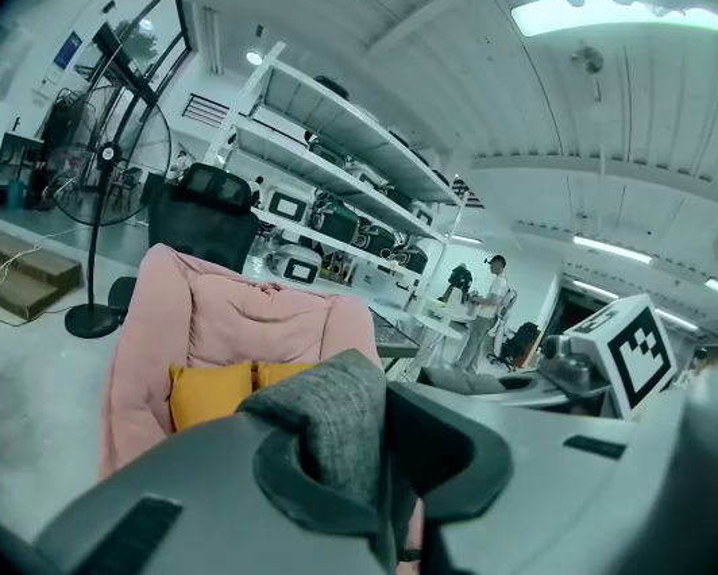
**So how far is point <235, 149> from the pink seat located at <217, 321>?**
1.52 meters

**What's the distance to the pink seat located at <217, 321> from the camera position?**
0.43 meters

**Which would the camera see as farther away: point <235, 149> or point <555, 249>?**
Point <555, 249>

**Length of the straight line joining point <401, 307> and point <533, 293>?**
3.83 meters

